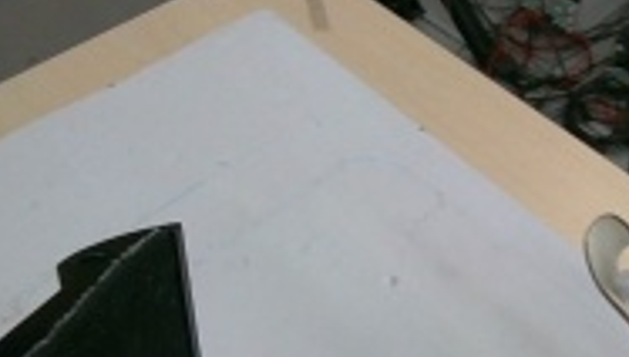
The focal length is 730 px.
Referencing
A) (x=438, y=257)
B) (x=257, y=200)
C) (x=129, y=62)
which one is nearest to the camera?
(x=438, y=257)

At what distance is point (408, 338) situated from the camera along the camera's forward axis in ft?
1.285

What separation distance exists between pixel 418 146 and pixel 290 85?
11.3 centimetres

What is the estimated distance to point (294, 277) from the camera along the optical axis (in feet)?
1.417

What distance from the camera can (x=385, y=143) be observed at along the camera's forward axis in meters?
0.492

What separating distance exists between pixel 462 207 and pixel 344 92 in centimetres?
13.5

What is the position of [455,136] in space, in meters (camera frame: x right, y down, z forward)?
(0.099, -0.030, 0.506)

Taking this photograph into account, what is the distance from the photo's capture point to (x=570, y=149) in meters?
0.484

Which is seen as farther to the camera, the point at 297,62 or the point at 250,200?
the point at 297,62

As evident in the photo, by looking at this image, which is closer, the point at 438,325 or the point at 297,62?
the point at 438,325

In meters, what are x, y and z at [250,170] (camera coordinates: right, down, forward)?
(-0.039, -0.005, 0.495)

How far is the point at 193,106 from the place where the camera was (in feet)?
1.793

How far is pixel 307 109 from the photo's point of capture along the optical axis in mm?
526

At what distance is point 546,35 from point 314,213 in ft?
3.937

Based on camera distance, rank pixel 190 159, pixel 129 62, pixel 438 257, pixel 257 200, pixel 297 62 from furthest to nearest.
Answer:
pixel 129 62
pixel 297 62
pixel 190 159
pixel 257 200
pixel 438 257

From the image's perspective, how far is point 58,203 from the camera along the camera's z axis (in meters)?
0.505

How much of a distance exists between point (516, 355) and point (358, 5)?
14.07 inches

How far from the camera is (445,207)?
0.446m

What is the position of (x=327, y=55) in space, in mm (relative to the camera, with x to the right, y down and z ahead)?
(13, -91, 561)

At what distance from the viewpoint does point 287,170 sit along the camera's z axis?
490 mm

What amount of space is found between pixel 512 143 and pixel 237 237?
19.5 cm

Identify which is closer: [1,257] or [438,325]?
[438,325]

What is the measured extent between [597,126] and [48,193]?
106.2cm
